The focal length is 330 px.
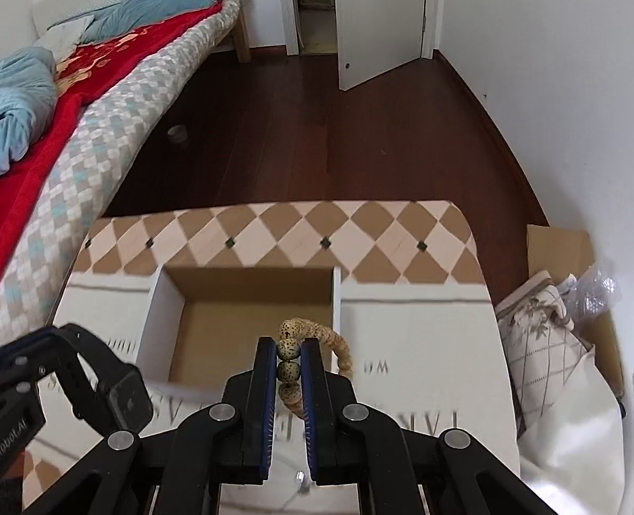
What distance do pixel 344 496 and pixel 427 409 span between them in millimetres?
116

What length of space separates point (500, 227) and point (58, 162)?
49.56 inches

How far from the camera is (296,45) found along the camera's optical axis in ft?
5.819

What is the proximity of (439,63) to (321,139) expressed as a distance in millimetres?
1197

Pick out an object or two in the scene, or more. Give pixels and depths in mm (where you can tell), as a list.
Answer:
- watch (119,386): 127 mm
- tan beaded bracelet (322,333)

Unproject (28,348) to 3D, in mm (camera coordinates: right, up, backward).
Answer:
(-144, -46, -114)

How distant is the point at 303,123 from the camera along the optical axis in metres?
1.337

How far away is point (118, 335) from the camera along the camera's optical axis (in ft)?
1.113

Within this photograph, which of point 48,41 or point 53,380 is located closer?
point 53,380

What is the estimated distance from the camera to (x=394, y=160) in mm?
1175

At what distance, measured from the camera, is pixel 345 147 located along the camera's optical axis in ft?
4.026

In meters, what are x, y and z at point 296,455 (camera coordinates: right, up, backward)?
(-0.016, -0.184, -0.268)

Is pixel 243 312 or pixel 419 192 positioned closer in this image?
pixel 243 312

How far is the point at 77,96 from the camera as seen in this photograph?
0.585 metres

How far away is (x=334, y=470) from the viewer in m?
0.063

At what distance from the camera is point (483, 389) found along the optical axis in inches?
11.62

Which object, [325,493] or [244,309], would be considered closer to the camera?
[325,493]

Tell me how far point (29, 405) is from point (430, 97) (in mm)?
1781
